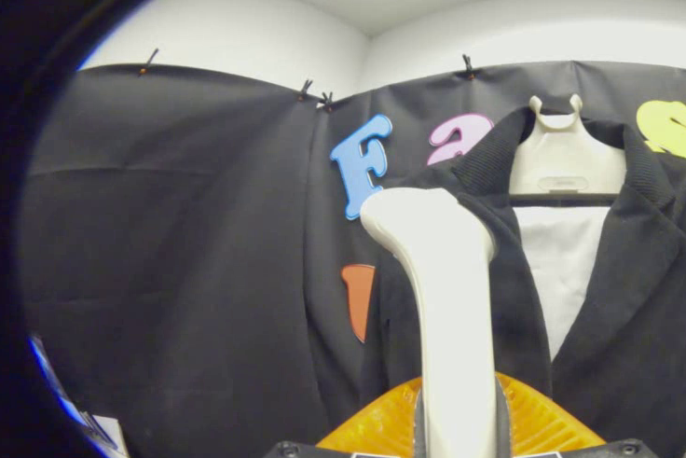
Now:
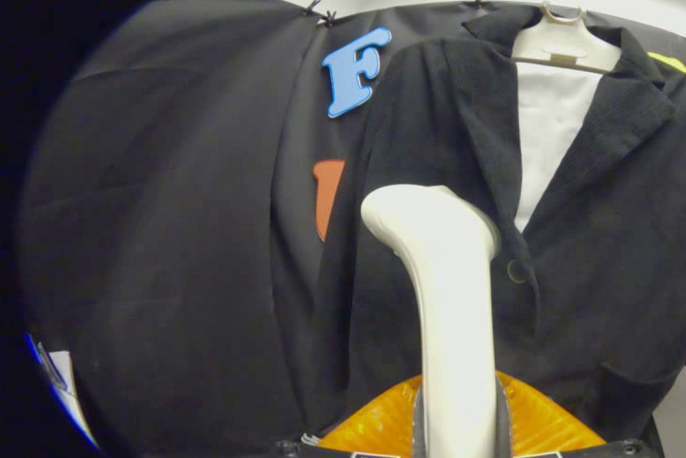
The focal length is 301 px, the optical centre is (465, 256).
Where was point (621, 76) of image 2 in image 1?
[627, 213]
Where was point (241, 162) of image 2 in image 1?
[269, 267]
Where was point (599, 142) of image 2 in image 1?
[603, 311]
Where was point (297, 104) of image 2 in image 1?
[314, 204]
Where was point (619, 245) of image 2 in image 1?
[622, 400]
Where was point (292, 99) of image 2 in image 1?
[308, 198]
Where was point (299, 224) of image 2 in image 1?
[336, 325]
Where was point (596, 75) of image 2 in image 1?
[601, 211]
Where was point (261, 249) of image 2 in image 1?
[302, 348]
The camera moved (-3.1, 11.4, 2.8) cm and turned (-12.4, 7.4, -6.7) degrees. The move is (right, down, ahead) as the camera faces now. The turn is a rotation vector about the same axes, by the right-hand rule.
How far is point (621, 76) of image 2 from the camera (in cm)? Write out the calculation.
In image 1: (627, 213)
Lens distortion: too large to triangulate
Depth ≈ 20.3 cm
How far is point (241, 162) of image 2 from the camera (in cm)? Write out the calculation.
In image 1: (269, 267)
Lens distortion: too large to triangulate
Depth ≈ 62.3 cm
